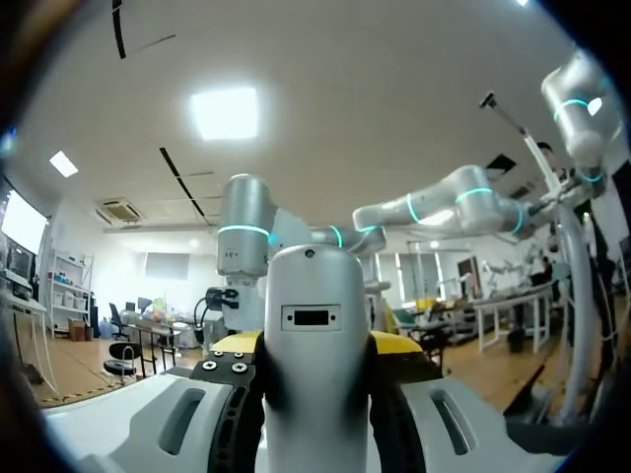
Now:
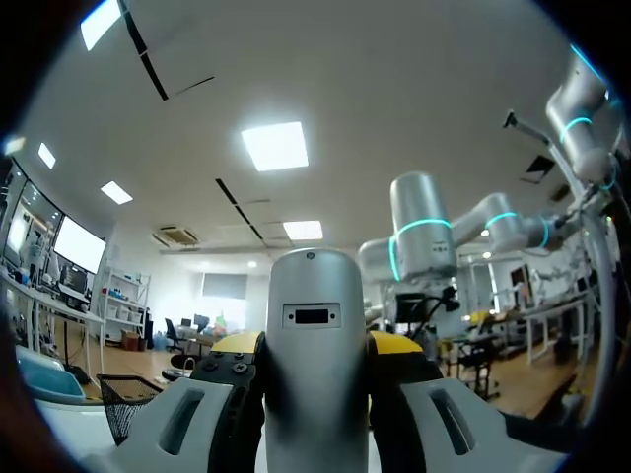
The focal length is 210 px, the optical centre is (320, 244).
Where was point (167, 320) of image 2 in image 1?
[111, 305]
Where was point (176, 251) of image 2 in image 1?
[119, 229]
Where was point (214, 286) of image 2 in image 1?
[156, 266]
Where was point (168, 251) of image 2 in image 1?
[110, 229]
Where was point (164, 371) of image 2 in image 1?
[105, 363]
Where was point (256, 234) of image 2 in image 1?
[198, 209]
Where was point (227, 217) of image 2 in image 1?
[169, 191]
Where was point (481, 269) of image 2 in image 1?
[428, 257]
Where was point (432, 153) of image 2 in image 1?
[389, 135]
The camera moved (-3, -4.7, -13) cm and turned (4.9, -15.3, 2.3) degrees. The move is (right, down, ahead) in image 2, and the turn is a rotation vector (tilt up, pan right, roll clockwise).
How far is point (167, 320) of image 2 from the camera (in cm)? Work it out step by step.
In image 1: (111, 305)
Lens distortion: too large to triangulate
Estimated depth ≈ 382.1 cm
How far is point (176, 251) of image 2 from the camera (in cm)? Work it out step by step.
In image 1: (119, 229)
Lens distortion: too large to triangulate
Estimated depth ≈ 421.3 cm
